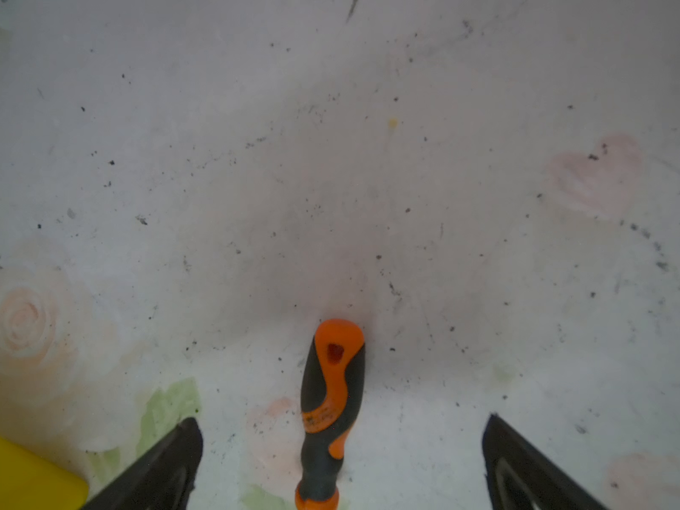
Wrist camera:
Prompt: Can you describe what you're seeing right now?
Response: I see a tool with an orange and black handle lying on a pale, speckled surface with faded prints, with my dark gripper fingers at the bottom and part of something yellow in the lower left corner.

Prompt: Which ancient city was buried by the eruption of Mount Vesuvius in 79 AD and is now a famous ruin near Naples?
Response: It was Pompeii.

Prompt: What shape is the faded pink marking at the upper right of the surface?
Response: A heart

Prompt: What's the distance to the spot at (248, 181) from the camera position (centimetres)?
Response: 13.2

